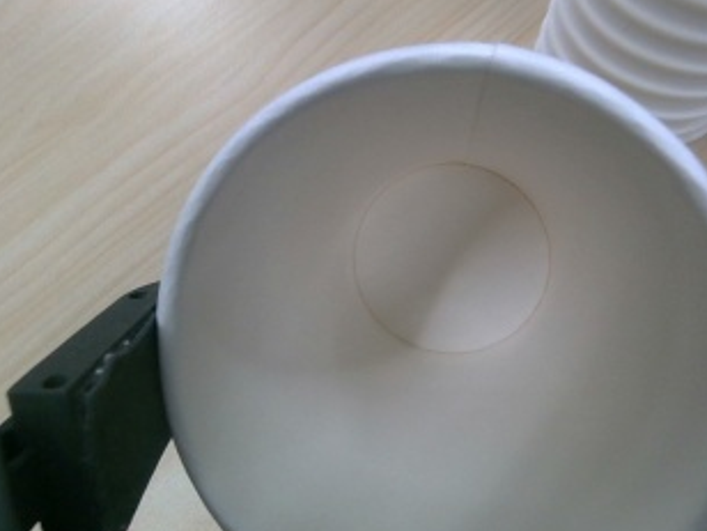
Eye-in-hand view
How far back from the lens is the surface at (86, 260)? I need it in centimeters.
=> That's 20.9 centimetres.
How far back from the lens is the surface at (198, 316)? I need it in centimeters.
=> That's 8.1 centimetres.
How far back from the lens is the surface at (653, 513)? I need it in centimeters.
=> That's 7.2 centimetres.
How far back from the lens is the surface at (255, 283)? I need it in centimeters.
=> That's 9.0 centimetres.
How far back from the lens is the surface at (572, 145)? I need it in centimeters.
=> That's 7.5 centimetres.
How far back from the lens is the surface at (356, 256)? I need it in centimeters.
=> That's 12.0 centimetres.
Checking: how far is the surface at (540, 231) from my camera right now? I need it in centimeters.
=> That's 11.0 centimetres.
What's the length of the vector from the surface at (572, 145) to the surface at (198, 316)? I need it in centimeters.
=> roughly 6.4 centimetres
